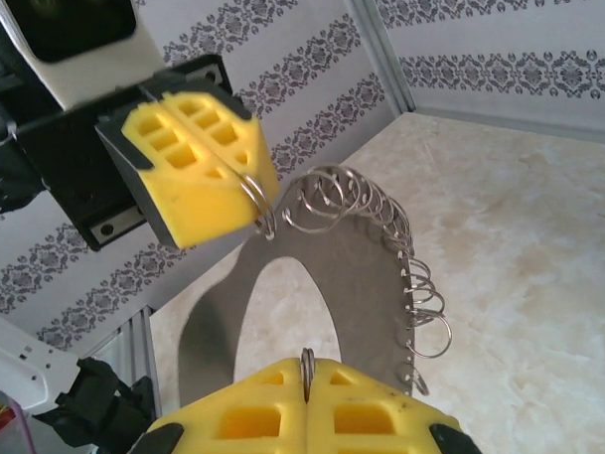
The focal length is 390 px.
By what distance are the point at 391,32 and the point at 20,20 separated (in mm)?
786

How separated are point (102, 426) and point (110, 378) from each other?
0.06 metres

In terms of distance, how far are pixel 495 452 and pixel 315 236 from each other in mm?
302

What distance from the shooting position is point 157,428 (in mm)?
63

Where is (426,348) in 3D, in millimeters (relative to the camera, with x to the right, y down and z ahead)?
(138, 134, 428)

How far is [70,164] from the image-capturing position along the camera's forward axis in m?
0.16

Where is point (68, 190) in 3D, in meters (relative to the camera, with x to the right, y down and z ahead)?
(-0.101, -0.016, 0.168)

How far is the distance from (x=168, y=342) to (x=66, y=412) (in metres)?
0.24

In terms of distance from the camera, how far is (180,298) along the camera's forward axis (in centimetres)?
78.1

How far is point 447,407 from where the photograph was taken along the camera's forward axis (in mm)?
371

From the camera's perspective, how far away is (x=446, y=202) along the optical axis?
586 millimetres

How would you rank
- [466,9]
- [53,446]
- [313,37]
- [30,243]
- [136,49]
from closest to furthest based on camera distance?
1. [136,49]
2. [466,9]
3. [53,446]
4. [30,243]
5. [313,37]

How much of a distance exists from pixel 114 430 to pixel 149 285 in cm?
35.1

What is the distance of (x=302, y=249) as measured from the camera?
15.1 centimetres

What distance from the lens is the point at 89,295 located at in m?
0.78

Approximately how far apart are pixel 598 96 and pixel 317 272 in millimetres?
570

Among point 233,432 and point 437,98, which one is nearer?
point 233,432

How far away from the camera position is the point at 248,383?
0.08 metres

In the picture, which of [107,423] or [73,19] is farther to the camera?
[107,423]

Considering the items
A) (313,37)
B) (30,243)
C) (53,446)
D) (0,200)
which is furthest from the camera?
(313,37)

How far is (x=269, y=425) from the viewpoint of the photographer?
0.232 feet

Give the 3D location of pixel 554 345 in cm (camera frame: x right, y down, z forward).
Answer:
(23.9, 11.2, 36.2)

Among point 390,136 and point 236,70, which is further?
point 390,136
